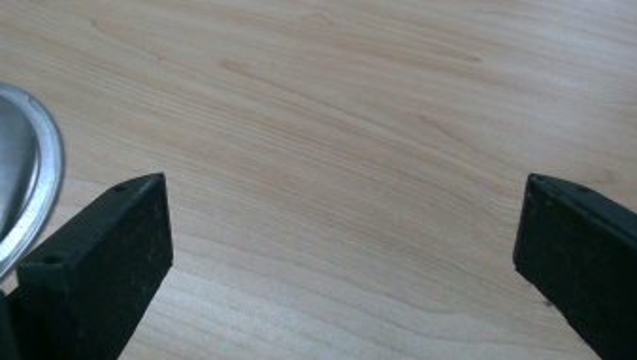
Query: Is the point at [398, 68] or the point at [551, 6] the nearer one?
Result: That's the point at [398, 68].
Query: how far behind the point at [483, 249], depth-wise, is the point at [296, 66], in inches?
Result: Looks like 2.0in.
Query: Tell me the distance from the viewpoint to the point at [577, 125]. [inches]
Result: 8.7in.
Query: Is the point at [340, 313] less than 9.5in from the camera?
Result: Yes.
Query: How far away from the viewer does the point at [415, 110] sit, in inches?
Result: I'd estimate 8.7in.
Query: Straight-line distance, the point at [551, 6] to the point at [296, 66], in inches?
Result: Around 7.2in.
Query: How far apart, point to point, are the point at [483, 249] and the point at [340, 313], in inches?
Result: About 2.7in.
